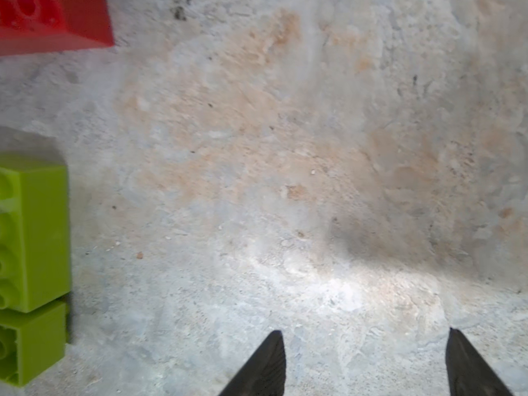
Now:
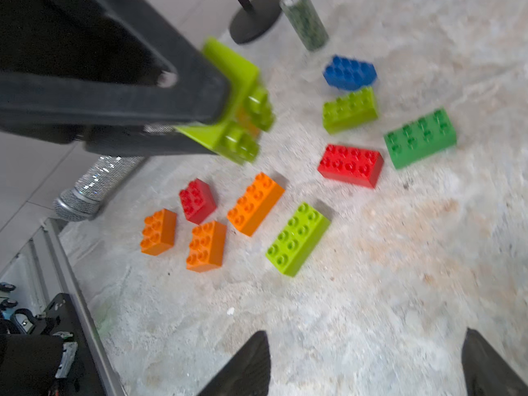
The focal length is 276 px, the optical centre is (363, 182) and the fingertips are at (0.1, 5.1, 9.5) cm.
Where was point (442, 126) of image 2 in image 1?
out of view
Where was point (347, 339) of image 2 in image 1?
[213, 327]
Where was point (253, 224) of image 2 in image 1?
out of view
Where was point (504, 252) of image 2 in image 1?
[406, 95]
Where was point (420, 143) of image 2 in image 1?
out of view
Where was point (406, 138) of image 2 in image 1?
out of view
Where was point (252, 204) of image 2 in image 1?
out of view
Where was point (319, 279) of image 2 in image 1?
[118, 265]
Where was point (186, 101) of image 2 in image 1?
out of view
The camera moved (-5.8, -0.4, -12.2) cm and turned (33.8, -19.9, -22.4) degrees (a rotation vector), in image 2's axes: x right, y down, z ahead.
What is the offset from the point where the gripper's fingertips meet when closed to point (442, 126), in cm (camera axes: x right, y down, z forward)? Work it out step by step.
In image 1: out of view, so can't triangulate
Depth ≈ 27.3 cm
Right of the camera ≈ 7.8 cm
Down from the camera ≈ -5.2 cm
From the fingertips = (right, down, depth) − fingertips = (7.8, -5.2, 27.3) − (0.1, 5.1, 9.5) = (7.7, -10.3, 17.8) cm
Is that point where the fingertips would close? no
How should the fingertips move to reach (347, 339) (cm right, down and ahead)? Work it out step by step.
In image 1: (213, 327)
Lens distortion: small
Without the rotation = (213, 327) rotated by (-33.8, 19.9, 22.4) degrees = (180, 493)
Parallax in x = 180 − 347 = -167 px
Pixels from centre = 180 − 363 = -183 px
Depth = (focal length × move right − pixels from centre × move ahead) / parallax = (276 × (-5.8) − (-183) × (-12.2)) / (-167) = (-1600.8 − 2232.6) / (-167) = -3833.4 / (-167) = 23.0 cm
Right of the camera ≈ -1.3 cm
Down from the camera ≈ 12.2 cm
From the fingertips = (right, down, depth) − fingertips = (-1.3, 12.2, 23.0) − (0.1, 5.1, 9.5) = (-1.4, 7.1, 13.5) cm
Is that point where the fingertips would close? no
